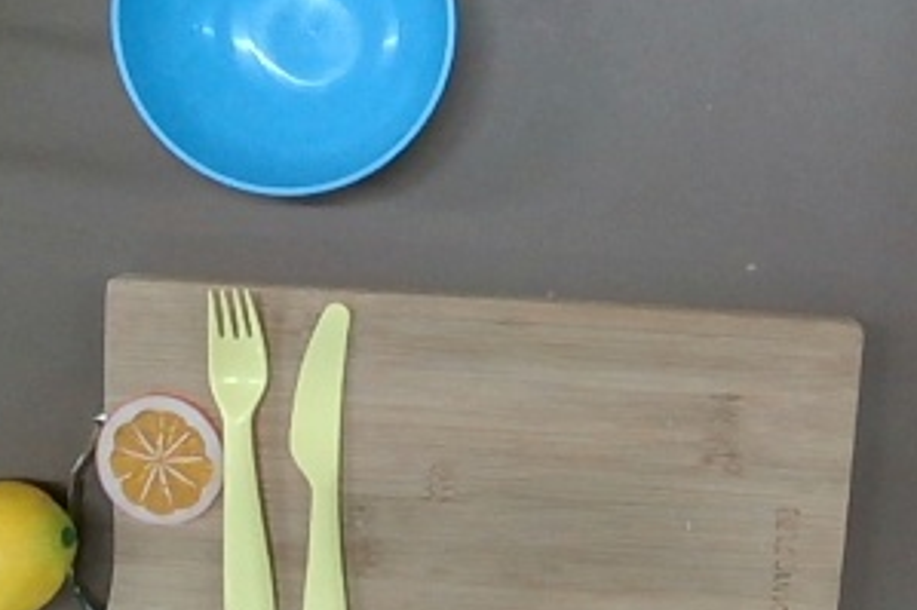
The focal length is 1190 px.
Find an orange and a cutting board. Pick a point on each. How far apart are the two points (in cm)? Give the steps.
Orange: at (157, 452), depth ≈ 52.4 cm
Cutting board: at (599, 495), depth ≈ 52.5 cm
Offset in the image plane ≈ 19.6 cm
Depth offset = 52.5 − 52.4 = 0.1 cm
Total distance = √(offset in the image plane² + depth offset²) = √(19.6² + 0.1²) = 19.6 cm
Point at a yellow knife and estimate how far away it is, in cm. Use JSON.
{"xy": [320, 375], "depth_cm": 51.9}
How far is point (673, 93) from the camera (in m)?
0.520
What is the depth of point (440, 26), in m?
0.474
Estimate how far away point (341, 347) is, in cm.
51.8
